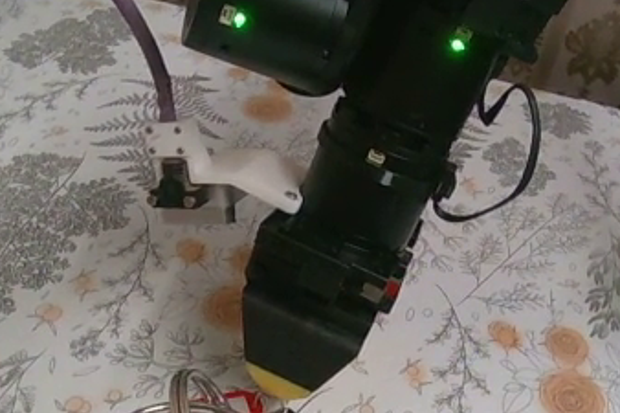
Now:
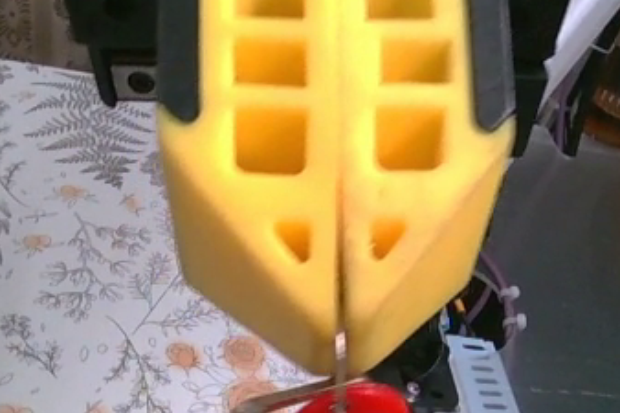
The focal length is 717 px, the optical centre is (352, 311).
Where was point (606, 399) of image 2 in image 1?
out of view
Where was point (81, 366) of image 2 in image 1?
[406, 324]
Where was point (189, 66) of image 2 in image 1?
moved
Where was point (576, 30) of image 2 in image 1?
out of view
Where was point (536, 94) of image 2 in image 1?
moved
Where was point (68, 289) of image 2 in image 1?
hidden
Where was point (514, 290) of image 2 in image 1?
out of view
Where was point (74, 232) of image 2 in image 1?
hidden
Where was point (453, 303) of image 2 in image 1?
out of view
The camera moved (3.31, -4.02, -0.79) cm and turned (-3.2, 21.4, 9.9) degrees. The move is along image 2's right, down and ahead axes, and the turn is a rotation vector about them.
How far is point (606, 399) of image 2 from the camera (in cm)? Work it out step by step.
In image 1: out of view, so can't triangulate
Estimated depth ≈ 52.5 cm
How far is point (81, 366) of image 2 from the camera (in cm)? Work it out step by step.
In image 1: (406, 324)
Lens distortion: small
Corrected for the turn = (406, 324) rotated by (3.2, -21.4, -9.9) degrees = (131, 298)
Parallax in y = 298 - 366 = -68 px
Pixels from centre = 298 - 311 = -13 px
Depth = (focal length × move down - pixels from centre × move ahead) / parallax = (717 × (-4.02) - (-13) × (-0.79)) / (-68) = (-2882.34 - 10.27) / (-68) = -2892.61 / (-68) = 42.5 cm
